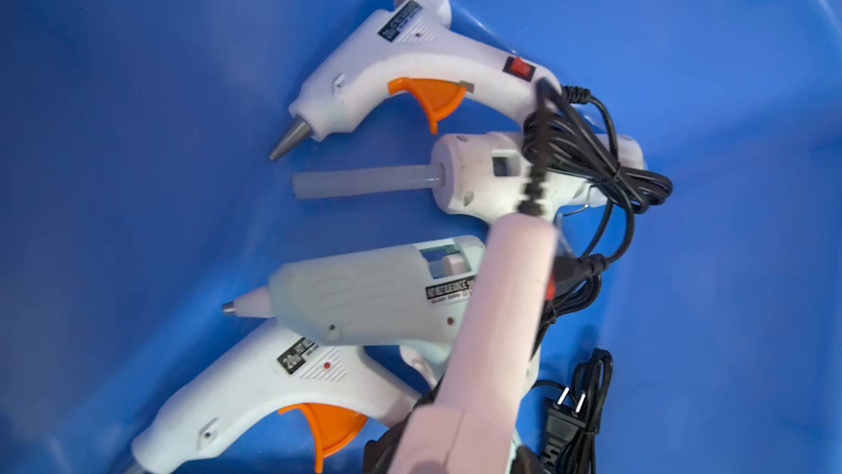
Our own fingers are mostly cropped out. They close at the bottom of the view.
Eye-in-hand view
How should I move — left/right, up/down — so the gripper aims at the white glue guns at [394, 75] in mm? 33 to the left, 102 up
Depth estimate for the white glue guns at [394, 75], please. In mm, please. 168
